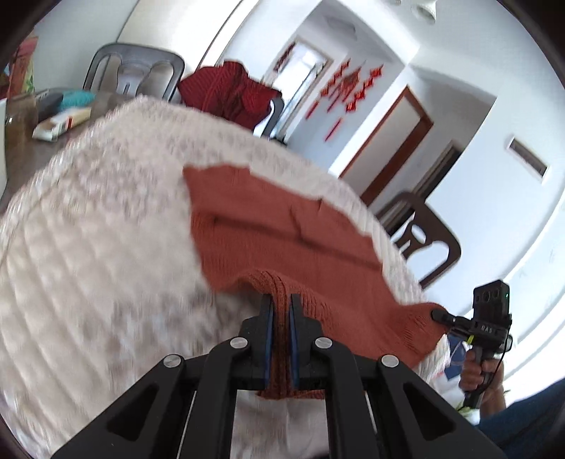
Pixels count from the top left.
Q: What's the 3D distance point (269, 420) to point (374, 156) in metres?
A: 3.11 m
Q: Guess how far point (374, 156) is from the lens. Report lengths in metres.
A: 2.62 m
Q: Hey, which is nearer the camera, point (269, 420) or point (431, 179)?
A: Point (269, 420)
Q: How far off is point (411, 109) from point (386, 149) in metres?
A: 0.74 m
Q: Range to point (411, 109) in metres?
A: 2.14 m
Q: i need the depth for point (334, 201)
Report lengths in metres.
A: 0.58 m
